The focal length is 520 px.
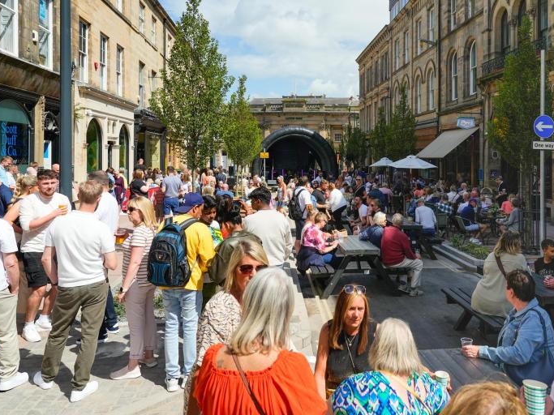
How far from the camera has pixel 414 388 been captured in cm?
278

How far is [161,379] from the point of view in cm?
523

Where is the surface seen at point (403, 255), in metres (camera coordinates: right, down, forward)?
(2.17, 0.83, 8.86)

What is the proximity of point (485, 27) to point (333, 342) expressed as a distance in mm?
23491

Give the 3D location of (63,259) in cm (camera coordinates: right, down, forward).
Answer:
(-196, 48, 481)

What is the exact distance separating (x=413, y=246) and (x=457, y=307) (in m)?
3.96

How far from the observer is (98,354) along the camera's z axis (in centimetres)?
591

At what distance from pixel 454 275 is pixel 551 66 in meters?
9.42

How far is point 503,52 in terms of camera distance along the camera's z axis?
2256 centimetres

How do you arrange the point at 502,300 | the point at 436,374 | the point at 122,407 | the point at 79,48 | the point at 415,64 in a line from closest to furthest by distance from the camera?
the point at 436,374
the point at 122,407
the point at 502,300
the point at 79,48
the point at 415,64

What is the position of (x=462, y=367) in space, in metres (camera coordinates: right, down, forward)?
(1.48, 1.28, 4.10)

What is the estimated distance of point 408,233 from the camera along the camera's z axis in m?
12.0

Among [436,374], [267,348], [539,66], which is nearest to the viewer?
[267,348]

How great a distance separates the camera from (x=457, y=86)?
2749cm

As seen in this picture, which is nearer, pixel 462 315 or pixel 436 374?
pixel 436 374

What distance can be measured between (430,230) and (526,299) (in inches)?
322

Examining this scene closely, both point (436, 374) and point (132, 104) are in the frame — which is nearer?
point (436, 374)

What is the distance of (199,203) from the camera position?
5442mm

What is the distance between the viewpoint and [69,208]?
6316mm

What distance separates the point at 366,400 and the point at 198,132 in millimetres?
14078

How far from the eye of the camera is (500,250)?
20.5 ft

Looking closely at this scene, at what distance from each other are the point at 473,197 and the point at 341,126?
1962 inches

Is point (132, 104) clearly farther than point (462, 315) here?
Yes
